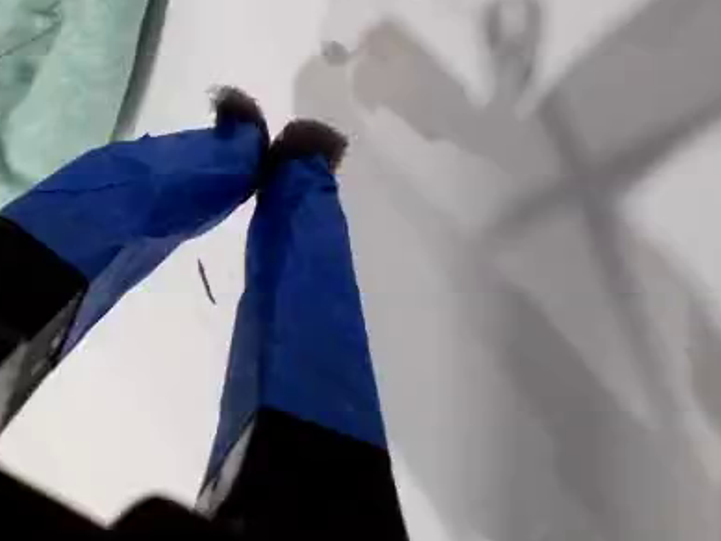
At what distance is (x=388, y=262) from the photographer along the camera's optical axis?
0.20 m

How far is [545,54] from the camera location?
165 mm

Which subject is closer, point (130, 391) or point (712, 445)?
point (712, 445)

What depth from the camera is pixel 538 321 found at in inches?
7.09

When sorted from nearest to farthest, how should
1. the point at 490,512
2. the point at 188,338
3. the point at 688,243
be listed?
1. the point at 688,243
2. the point at 490,512
3. the point at 188,338

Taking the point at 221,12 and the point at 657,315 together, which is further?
the point at 221,12

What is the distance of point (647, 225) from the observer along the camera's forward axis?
0.527 feet

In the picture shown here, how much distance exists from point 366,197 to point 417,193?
0.01m

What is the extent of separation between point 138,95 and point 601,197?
0.468ft

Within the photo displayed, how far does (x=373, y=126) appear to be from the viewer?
0.642 ft

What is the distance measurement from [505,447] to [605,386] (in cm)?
2.9

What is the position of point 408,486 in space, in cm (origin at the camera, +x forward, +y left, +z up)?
(21.6, -1.1, -5.0)

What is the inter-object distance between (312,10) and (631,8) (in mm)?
73

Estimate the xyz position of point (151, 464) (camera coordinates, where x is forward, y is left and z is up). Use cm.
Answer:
(28.7, 6.7, -6.2)

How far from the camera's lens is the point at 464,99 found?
0.585 feet

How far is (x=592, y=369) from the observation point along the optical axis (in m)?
0.17

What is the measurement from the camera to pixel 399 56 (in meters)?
0.19

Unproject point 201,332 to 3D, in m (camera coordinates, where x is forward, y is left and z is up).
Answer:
(0.252, 0.045, -0.018)

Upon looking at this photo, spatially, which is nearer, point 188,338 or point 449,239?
point 449,239

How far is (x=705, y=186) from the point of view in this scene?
15.2cm

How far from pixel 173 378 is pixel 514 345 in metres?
0.12

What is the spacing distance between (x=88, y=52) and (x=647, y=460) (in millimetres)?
173

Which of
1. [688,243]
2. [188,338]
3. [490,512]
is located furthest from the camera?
[188,338]
